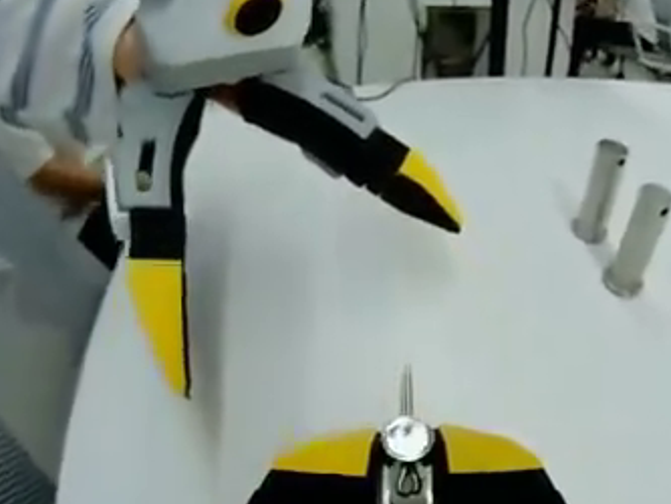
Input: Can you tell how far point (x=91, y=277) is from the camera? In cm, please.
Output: Approx. 25.3 centimetres
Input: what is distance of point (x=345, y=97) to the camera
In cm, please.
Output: Approx. 21.8 centimetres
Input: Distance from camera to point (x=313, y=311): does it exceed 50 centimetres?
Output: No
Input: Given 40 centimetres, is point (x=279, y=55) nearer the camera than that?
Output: Yes
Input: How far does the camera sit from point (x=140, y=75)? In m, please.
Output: Approx. 0.177 metres
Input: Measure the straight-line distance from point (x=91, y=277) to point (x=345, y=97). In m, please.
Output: Approx. 0.199 metres
